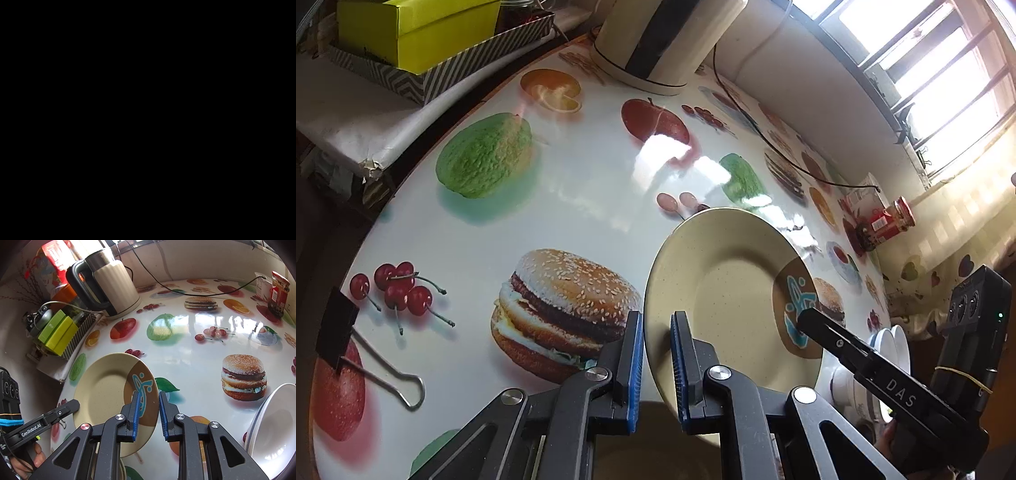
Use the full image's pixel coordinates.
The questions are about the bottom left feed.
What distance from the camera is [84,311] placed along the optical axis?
1.364 feet

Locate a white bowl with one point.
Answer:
(274, 426)

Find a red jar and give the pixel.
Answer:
[279,289]

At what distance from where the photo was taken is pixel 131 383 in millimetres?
142

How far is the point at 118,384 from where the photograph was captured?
0.151m

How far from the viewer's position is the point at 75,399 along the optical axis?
0.156 metres

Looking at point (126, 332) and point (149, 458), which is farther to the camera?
point (126, 332)

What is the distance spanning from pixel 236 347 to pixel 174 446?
19.7 centimetres

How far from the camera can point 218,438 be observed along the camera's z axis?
0.049 meters

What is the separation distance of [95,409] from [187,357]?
17.3cm

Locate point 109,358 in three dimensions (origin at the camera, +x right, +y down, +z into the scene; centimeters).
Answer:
(-5.6, -1.1, 16.2)

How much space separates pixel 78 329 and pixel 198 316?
16.17 inches

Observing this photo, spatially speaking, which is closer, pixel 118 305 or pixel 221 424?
pixel 221 424

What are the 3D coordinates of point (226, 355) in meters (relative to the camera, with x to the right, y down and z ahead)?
(0.136, -0.018, 0.163)

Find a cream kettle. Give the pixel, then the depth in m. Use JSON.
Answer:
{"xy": [111, 286], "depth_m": 0.250}

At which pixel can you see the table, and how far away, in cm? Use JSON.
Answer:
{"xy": [184, 354], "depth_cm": 19.4}

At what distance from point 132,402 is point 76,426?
119mm

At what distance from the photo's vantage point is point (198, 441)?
50mm

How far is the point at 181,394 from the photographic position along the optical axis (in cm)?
16.3

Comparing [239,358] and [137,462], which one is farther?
[239,358]

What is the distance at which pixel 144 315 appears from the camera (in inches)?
11.76
